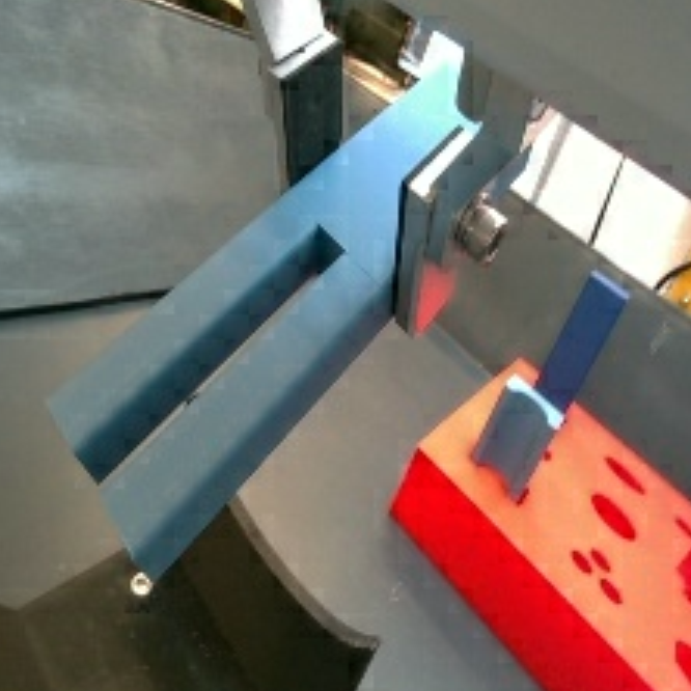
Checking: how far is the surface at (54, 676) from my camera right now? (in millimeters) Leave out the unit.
195
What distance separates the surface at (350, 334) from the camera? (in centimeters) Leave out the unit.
11.9
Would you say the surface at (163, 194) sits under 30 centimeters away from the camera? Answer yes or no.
No.
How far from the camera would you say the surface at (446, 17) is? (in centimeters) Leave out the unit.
7.4
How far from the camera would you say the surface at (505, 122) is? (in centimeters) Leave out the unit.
10.2
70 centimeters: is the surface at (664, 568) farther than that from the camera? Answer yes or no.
No.
